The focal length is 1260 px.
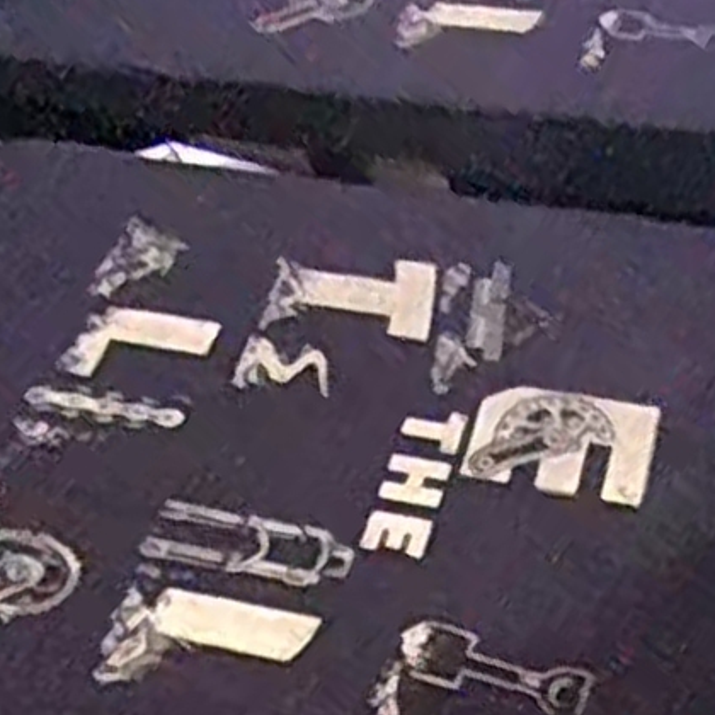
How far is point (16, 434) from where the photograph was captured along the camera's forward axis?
703mm

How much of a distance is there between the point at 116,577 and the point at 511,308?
0.255 m

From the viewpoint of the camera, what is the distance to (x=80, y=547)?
654 mm

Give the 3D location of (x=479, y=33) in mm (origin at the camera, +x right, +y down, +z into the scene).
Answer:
(85, -228, 872)

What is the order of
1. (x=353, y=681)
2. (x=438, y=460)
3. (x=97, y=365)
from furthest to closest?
(x=97, y=365) → (x=438, y=460) → (x=353, y=681)

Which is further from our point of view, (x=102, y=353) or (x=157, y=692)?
(x=102, y=353)

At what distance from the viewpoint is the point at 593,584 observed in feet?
1.974

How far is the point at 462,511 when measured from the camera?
634 mm

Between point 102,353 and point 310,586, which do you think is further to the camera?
point 102,353

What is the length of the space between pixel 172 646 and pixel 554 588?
0.184 metres

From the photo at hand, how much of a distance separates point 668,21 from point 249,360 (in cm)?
37.2

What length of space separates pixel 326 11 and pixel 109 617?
0.467 meters

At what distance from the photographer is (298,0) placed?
2.970 feet

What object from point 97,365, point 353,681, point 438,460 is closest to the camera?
point 353,681

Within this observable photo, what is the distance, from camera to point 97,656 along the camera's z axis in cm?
61.5

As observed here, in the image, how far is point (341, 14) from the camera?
89.1 centimetres

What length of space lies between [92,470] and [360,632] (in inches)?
6.93

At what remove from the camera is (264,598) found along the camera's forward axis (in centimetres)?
62.0

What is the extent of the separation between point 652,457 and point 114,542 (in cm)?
27.7

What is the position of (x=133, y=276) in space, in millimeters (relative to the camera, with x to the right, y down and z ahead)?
(-132, -48, 761)

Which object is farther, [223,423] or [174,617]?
[223,423]

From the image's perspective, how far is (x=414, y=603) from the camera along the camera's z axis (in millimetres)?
606

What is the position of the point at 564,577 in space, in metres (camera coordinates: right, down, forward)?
(0.100, 0.107, 0.605)
